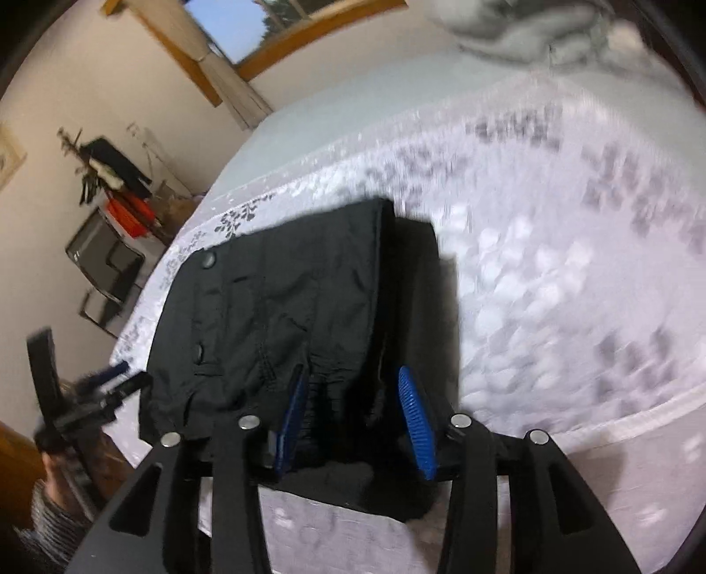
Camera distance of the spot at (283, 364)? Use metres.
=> Its depth is about 0.154 m.
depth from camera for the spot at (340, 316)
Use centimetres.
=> Depth: 15.2 cm.
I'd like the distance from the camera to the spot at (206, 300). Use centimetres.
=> About 22.0 cm.
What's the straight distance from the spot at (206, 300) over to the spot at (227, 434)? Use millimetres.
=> Just about 186 mm.
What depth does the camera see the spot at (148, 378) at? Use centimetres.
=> That's 21.0 cm.
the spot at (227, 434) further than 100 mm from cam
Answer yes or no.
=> No.
